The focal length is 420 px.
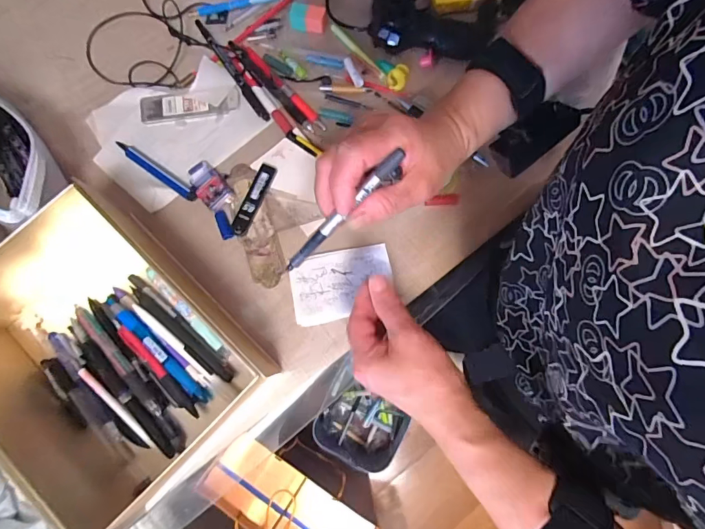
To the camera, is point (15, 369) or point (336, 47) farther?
point (336, 47)

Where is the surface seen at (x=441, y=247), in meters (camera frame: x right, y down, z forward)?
(0.099, -0.019, 0.467)

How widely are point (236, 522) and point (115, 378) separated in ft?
1.631

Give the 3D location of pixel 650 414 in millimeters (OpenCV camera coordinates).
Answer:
(119, 60, 167)

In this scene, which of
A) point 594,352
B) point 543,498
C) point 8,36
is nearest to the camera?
point 594,352

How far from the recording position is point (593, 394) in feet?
0.687

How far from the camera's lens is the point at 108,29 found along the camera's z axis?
50.2cm

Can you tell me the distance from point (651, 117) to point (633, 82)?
3.1cm

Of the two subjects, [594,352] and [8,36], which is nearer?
[594,352]

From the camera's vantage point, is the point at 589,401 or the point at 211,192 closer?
the point at 589,401

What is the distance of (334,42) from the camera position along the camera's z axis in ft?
1.662

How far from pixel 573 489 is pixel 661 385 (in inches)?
5.95

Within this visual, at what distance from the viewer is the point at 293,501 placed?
30.97 inches

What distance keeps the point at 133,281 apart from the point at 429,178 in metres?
0.328

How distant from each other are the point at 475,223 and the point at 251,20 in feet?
1.210

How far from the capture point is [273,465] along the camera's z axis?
797 mm

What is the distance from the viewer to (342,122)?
1.597 ft

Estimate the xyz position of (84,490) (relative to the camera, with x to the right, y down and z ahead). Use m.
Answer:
(-0.240, 0.202, 0.375)

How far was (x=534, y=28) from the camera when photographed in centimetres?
31.6

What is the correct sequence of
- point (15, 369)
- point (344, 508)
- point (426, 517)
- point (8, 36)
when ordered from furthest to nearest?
point (426, 517)
point (344, 508)
point (8, 36)
point (15, 369)

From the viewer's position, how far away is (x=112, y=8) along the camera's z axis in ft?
1.692

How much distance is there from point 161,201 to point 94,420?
230 millimetres

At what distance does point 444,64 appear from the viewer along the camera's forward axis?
0.500 metres
